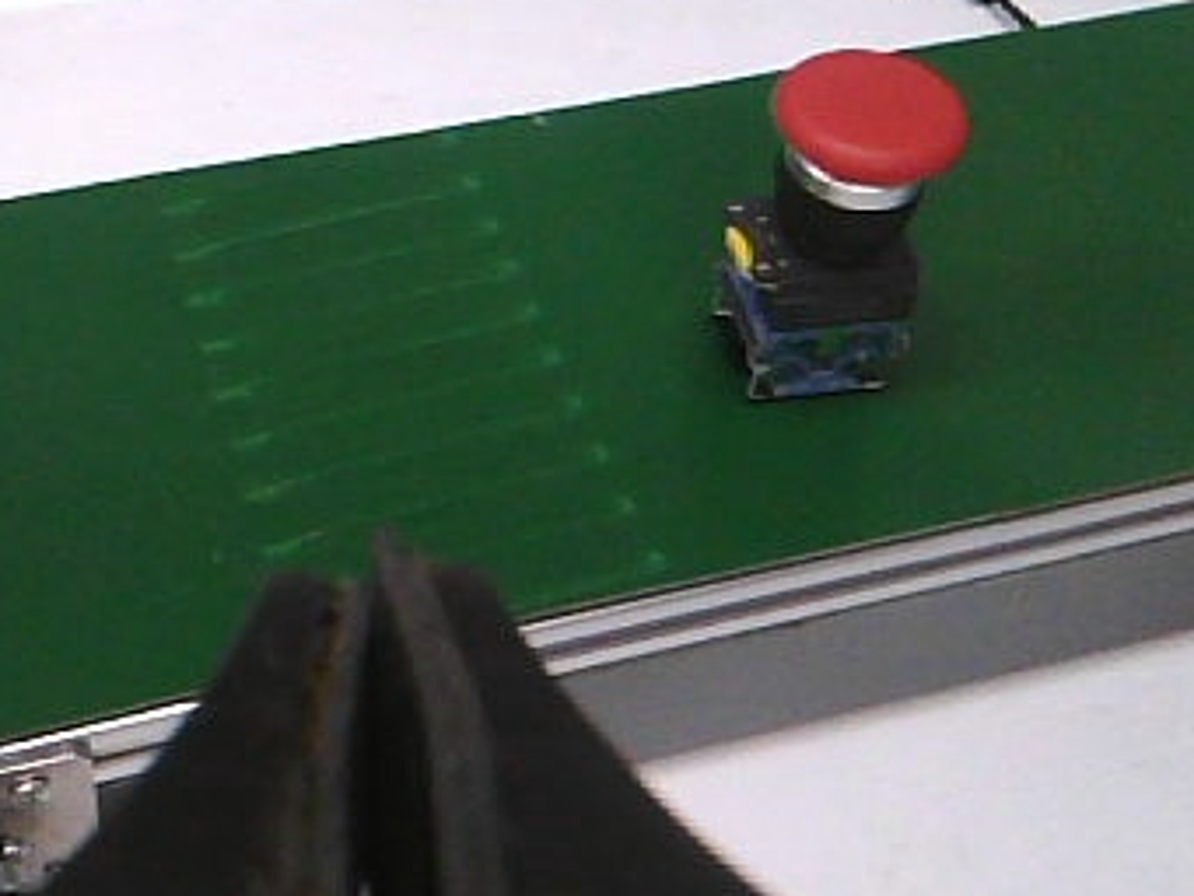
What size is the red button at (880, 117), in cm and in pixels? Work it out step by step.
Actual size ~ 3.7 cm
Opposite edges: (775, 117), (968, 117)
Size in pixels = 968 - 775 = 193 px
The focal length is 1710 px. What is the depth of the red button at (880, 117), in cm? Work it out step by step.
Depth = focal length * actual size / size in pixels = 1710 * 3.7 / 193 = 32.8 cm
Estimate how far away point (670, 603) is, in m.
0.35
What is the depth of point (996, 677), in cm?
41.6
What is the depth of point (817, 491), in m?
0.37
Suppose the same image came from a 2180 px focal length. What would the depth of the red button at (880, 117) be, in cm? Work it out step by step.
Depth = focal length * actual size / size in pixels = 2180 * 3.7 / 193 = 41.8 cm
